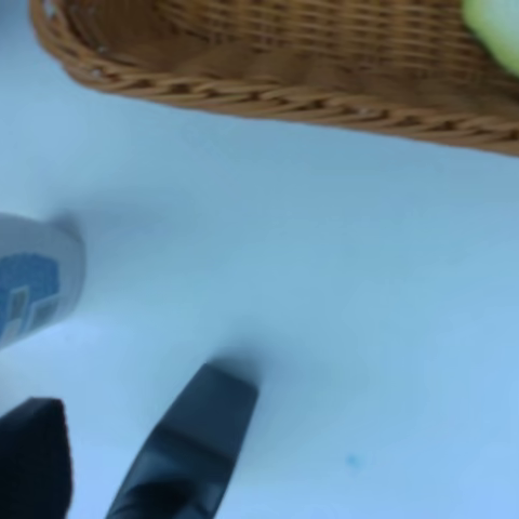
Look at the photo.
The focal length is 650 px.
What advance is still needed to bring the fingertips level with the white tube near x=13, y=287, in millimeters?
Around 137 millimeters to go.
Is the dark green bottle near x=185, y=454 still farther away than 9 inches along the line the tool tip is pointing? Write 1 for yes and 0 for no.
0
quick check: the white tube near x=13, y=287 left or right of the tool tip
Should be left.
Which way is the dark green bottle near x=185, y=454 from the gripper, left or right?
I'm going with left.
